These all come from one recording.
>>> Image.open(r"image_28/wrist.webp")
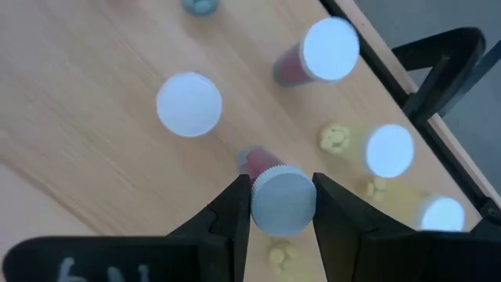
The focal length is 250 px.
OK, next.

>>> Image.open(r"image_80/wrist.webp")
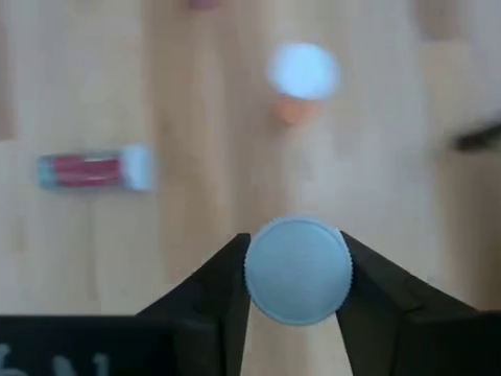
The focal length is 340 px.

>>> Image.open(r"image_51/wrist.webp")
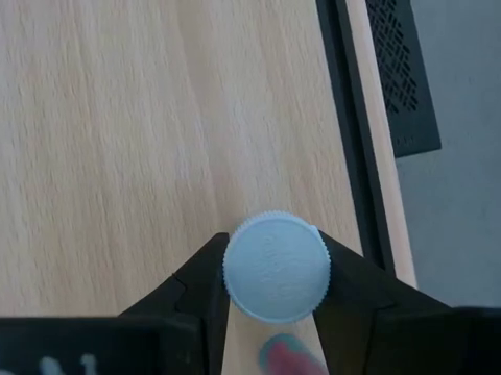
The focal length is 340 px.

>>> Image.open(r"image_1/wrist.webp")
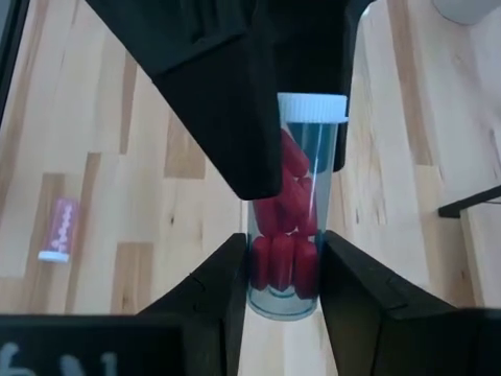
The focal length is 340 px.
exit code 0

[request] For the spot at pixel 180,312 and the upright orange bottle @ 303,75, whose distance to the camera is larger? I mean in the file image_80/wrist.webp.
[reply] upright orange bottle @ 303,75
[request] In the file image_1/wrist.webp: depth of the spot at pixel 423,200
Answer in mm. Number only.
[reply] 422
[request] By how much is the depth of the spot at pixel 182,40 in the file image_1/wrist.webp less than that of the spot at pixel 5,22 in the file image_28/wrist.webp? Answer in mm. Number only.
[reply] 67
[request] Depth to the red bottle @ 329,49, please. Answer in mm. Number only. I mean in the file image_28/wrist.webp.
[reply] 110
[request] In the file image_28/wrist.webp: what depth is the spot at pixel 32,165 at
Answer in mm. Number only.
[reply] 189
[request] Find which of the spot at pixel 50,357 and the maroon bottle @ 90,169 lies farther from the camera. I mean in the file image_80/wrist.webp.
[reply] maroon bottle @ 90,169
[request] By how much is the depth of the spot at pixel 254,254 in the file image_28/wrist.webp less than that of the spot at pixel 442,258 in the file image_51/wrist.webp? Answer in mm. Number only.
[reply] 1009
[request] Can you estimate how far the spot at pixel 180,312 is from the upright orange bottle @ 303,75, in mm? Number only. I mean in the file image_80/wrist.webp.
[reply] 124
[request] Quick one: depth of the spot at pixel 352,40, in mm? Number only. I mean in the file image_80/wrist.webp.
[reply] 217
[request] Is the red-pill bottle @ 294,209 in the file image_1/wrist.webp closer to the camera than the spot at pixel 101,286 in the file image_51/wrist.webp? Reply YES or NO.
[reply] YES.
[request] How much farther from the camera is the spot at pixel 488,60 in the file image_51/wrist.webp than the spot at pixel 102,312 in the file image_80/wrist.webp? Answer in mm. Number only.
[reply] 1089
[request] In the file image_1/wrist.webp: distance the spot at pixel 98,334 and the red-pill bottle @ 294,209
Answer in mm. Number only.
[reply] 65
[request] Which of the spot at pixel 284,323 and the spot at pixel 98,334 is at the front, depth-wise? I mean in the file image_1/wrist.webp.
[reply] spot at pixel 98,334
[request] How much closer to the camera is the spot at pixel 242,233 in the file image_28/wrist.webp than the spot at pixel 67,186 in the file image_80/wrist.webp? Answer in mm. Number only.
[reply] 112
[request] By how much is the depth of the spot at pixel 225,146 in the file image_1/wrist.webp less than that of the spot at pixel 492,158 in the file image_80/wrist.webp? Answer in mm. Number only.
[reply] 128
